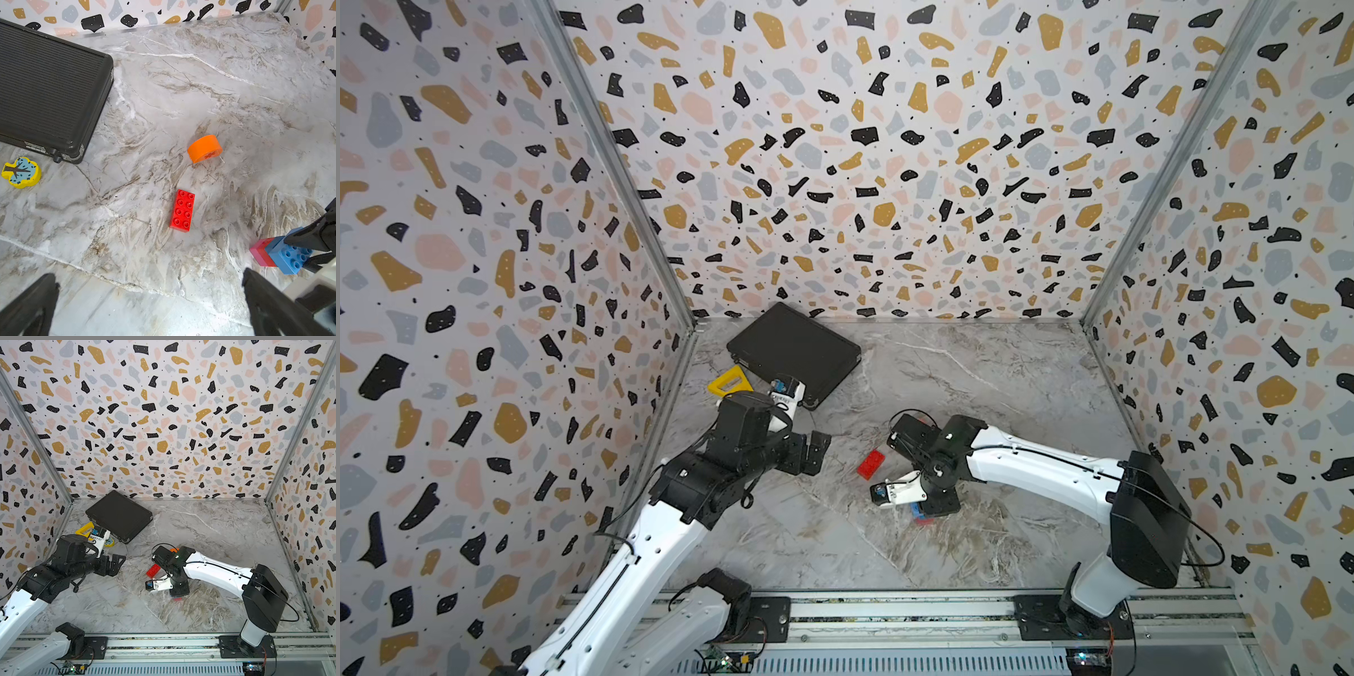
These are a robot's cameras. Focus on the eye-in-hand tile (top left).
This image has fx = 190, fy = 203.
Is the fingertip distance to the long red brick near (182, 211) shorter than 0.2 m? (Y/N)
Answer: N
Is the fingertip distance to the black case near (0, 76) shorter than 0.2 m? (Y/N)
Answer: N
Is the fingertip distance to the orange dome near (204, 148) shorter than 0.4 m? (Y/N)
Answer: Y
